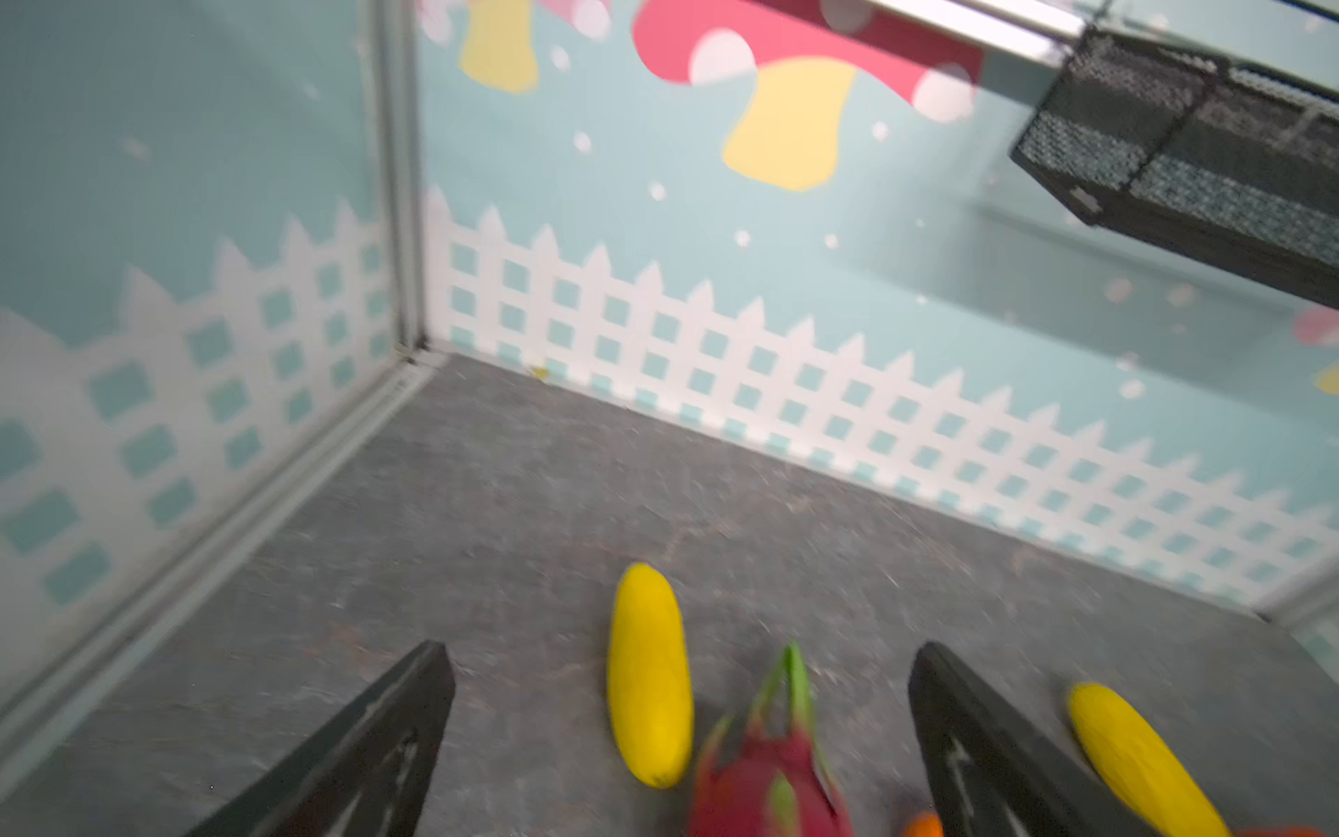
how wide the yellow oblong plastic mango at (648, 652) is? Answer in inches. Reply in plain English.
The real-world width of the yellow oblong plastic mango at (648, 652) is close to 2.1 inches.

